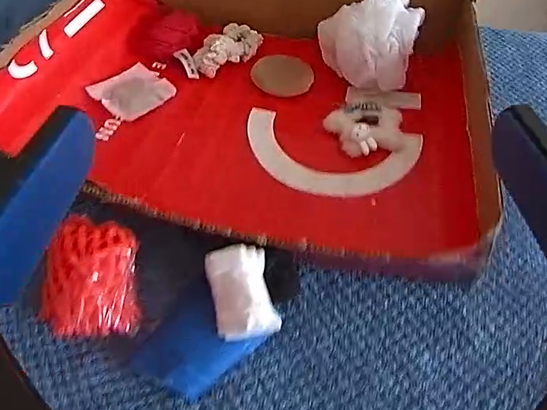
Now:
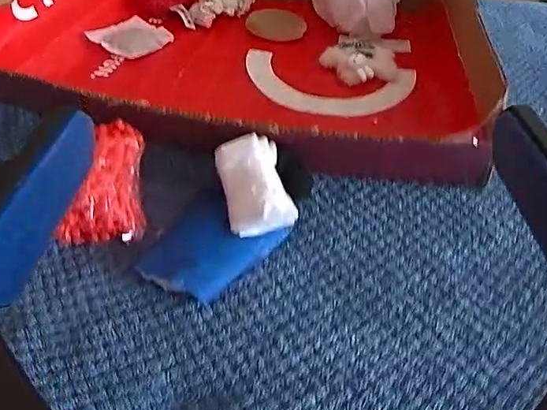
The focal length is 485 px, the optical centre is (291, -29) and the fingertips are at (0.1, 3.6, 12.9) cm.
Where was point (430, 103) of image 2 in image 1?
[430, 191]
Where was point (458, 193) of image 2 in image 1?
[445, 292]
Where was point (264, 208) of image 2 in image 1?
[248, 320]
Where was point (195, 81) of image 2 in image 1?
[194, 149]
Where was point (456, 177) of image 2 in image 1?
[446, 277]
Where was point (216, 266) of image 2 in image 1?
[204, 365]
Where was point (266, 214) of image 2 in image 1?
[250, 326]
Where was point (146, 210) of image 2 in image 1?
[141, 302]
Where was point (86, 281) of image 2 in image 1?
[88, 369]
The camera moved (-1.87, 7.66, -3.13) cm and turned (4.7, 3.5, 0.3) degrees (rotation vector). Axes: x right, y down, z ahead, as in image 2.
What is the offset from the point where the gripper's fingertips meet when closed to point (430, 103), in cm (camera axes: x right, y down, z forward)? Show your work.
Same point in image 1: (430, 191)
Lens distortion: too large to triangulate
Depth: about 33.3 cm
Right of the camera: about 10.1 cm
Down from the camera: about 9.6 cm
Offset = (right, down, depth) - fingertips = (10.1, 9.6, 33.3) - (0.1, 3.6, 12.9) = (10.0, 6.0, 20.4) cm
Between the fingers? no
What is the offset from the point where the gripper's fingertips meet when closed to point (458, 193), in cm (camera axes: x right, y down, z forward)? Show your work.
Same point in image 1: (445, 292)
Lens distortion: too large to triangulate
Depth: about 24.7 cm
Right of the camera: about 9.6 cm
Down from the camera: about 12.8 cm
Offset = (right, down, depth) - fingertips = (9.6, 12.8, 24.7) - (0.1, 3.6, 12.9) = (9.5, 9.2, 11.8) cm
Between the fingers? no
